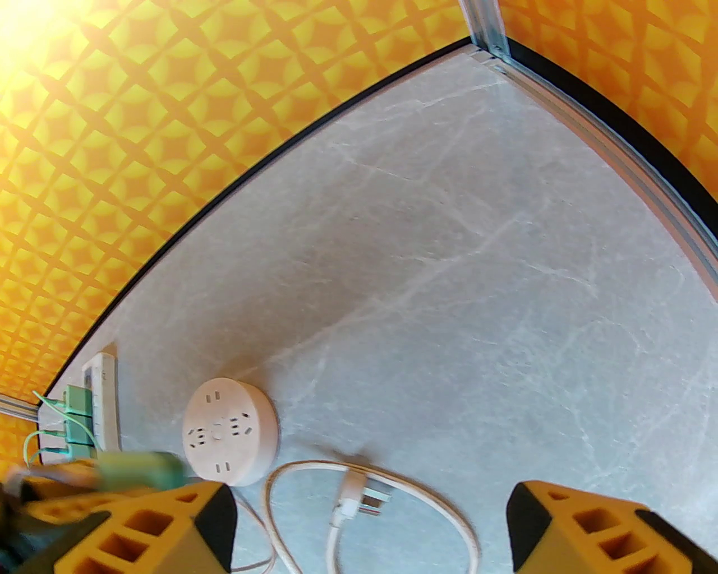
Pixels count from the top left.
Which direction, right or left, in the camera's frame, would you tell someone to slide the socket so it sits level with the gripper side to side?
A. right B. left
A

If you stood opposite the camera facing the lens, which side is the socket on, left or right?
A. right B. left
A

